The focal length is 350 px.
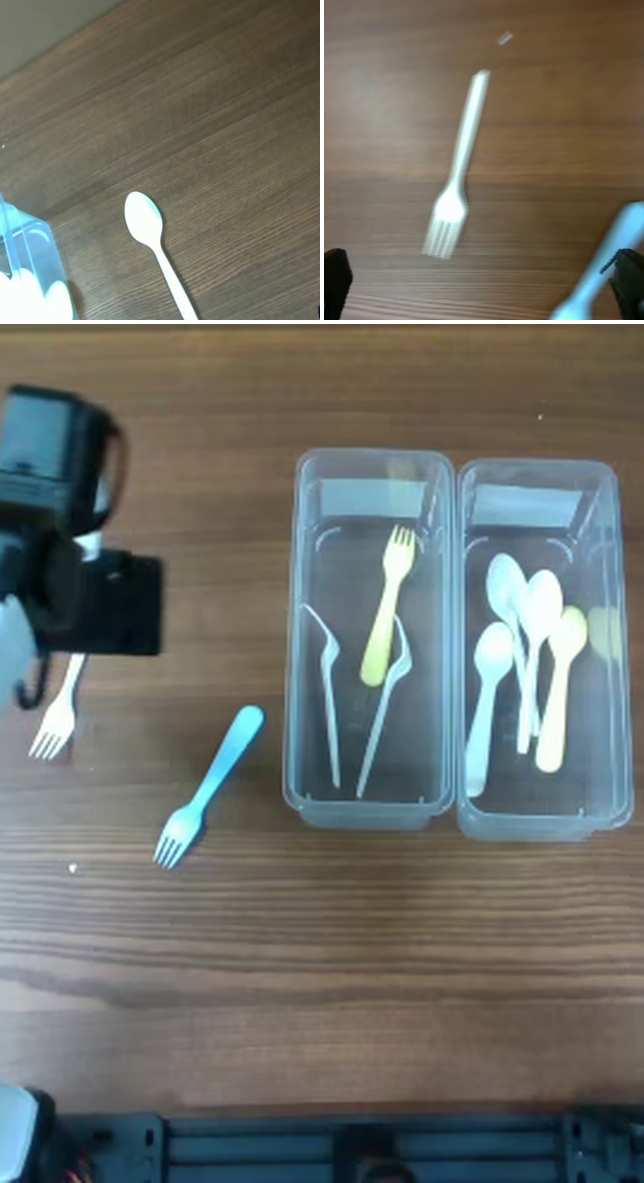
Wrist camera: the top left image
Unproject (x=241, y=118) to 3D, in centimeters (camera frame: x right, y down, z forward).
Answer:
(9.0, -4.5, 38.5)

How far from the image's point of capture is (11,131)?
0.463 m

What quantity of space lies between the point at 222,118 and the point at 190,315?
0.681ft

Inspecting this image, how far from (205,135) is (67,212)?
0.591 ft

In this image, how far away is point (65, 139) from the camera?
436 mm

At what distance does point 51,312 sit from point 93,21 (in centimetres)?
38.5

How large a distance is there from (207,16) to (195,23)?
1.8cm

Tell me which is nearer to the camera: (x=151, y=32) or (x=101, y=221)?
(x=101, y=221)

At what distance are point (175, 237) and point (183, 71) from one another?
7.97 inches

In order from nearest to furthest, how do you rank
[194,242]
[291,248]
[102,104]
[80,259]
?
[291,248]
[194,242]
[80,259]
[102,104]

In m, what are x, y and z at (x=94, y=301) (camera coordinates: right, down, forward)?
(-0.068, 0.146, 0.352)

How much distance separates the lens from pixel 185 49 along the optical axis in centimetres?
43.9

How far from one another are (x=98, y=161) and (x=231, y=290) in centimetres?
20.5

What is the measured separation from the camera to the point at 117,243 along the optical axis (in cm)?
36.8

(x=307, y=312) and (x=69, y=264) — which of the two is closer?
(x=307, y=312)

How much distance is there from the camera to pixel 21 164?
439 mm

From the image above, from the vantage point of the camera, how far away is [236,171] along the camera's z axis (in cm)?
36.4

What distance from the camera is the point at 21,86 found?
0.488 meters

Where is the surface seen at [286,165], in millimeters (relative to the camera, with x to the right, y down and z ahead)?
(128, 6, 353)

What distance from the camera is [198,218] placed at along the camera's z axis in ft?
1.168

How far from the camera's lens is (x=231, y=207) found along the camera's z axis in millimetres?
351

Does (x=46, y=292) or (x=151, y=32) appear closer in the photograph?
(x=46, y=292)

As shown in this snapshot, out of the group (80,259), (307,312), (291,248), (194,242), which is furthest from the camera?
(80,259)
